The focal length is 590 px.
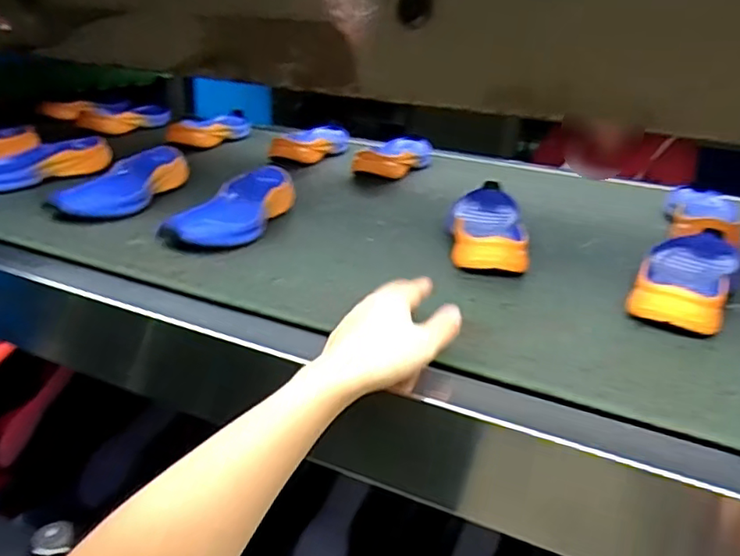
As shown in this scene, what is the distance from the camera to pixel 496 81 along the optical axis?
225 millimetres

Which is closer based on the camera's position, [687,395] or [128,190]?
[687,395]

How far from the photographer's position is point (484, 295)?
1.922 feet

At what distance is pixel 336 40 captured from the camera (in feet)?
0.825

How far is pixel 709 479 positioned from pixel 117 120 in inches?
42.56

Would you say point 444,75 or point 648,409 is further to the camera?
point 648,409

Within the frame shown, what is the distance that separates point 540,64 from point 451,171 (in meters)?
0.780

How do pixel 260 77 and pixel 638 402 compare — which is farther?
pixel 638 402

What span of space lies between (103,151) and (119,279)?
39.0cm

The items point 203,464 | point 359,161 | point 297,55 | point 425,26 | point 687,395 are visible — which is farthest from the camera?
point 359,161

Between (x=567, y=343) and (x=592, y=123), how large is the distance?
32.2 centimetres

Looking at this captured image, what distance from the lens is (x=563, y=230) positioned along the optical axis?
75.6 cm

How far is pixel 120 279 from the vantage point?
562 mm

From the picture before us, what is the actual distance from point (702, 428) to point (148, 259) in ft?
1.676

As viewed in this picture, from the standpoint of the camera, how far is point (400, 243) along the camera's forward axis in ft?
2.277

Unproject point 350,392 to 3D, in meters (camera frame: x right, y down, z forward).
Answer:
(-0.012, 0.073, 0.379)

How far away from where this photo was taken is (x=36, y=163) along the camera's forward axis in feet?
2.617

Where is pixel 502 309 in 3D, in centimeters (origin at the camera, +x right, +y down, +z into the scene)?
(12.6, 3.0, 56.4)

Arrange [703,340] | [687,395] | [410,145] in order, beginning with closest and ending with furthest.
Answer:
[687,395] → [703,340] → [410,145]

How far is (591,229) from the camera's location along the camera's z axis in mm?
762

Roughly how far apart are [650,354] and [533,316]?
4.12 inches

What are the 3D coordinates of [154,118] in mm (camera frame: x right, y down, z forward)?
(-433, -321, 1186)

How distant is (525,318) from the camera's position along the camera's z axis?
54.9 centimetres
